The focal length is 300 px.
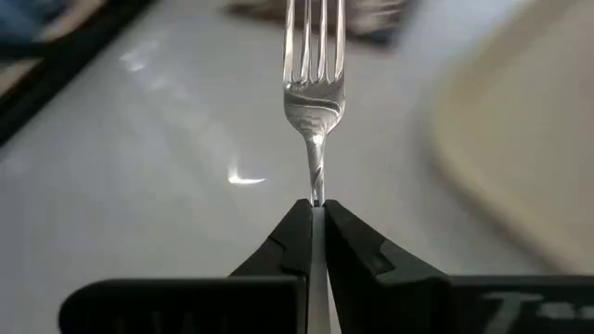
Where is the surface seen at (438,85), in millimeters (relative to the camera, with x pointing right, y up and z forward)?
(112, 64, 237)

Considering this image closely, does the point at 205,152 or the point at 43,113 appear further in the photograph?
the point at 43,113

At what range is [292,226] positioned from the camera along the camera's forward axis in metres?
0.082

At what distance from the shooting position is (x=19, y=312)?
0.311 metres

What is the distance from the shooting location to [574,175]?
0.659 feet

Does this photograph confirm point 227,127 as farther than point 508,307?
Yes

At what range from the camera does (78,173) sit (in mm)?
360

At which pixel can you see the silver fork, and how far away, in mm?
(316, 104), 115 mm

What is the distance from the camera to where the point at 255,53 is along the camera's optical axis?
32.6 cm

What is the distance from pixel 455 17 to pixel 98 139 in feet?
1.339

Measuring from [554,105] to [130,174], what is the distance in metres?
0.390

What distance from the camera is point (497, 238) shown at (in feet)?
0.624

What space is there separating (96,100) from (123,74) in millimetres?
52

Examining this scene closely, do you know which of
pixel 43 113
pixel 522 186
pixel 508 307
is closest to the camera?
pixel 508 307

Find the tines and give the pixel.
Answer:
(322, 54)

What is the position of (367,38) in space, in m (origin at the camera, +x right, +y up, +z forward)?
(0.067, 0.121, 0.283)

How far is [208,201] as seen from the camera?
275 millimetres

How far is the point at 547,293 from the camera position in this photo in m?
0.035

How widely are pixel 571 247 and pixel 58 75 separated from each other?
605 mm
